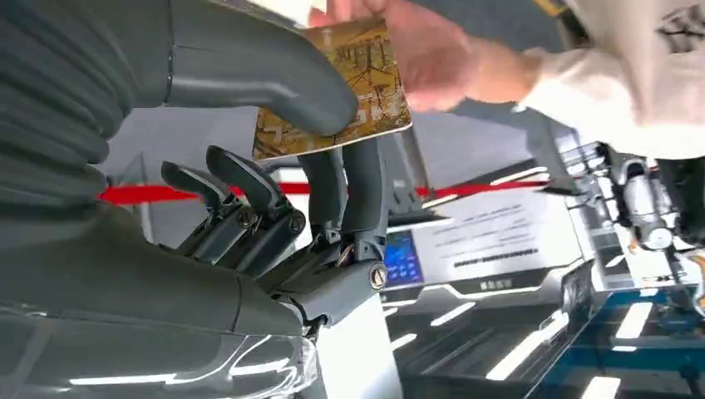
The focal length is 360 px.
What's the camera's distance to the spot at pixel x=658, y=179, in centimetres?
Roughly 156.5cm.
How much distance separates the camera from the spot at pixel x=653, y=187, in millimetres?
About 1556mm.
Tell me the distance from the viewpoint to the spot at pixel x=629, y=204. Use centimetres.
Depth: 161.2cm.
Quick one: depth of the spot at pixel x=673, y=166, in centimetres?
Maybe 153.8cm.
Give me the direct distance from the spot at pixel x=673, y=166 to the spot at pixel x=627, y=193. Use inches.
About 7.8in.
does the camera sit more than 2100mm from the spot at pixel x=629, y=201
Nope
